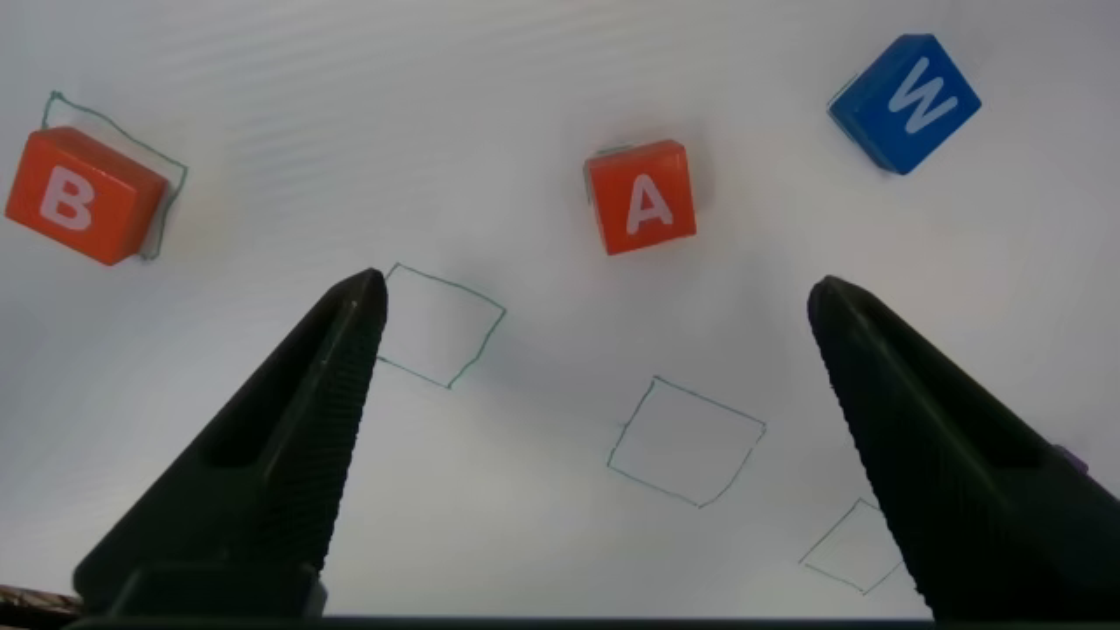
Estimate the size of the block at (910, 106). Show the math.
True span: about 3.3 cm
Opposite edges: (871, 65), (942, 140)
Span in the image = sqrt((942 - 871)^2 + (140 - 65)^2) = 103 px
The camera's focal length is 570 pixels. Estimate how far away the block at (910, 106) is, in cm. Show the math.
Distance = focal length * true span / span in the image = 570 * 3.3 / 103 = 18.3 cm
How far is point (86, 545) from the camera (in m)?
0.235
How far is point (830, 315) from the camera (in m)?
0.109
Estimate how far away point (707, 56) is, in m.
0.174
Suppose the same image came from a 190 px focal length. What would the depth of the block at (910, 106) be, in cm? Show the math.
Distance = focal length * true span / span in the image = 190 * 3.3 / 103 = 6.1 cm
